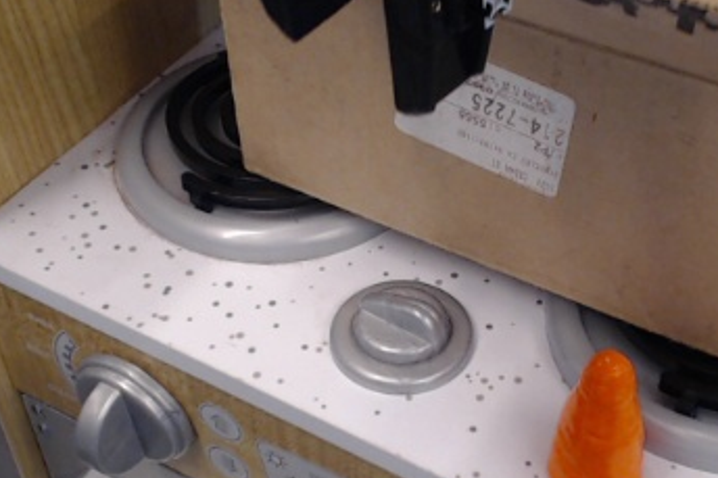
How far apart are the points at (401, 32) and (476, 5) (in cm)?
2.3
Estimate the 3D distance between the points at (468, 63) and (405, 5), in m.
0.043
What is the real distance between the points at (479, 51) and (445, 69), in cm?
1.1
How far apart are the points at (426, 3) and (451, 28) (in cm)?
1.4
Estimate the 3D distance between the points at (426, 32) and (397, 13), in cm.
0.9
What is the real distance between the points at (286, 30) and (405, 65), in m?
0.056
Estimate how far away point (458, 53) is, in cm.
33.9
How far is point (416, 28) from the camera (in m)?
0.310
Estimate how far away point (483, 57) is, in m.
0.342
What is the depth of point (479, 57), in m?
0.343
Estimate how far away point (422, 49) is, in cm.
31.5
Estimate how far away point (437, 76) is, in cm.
32.6
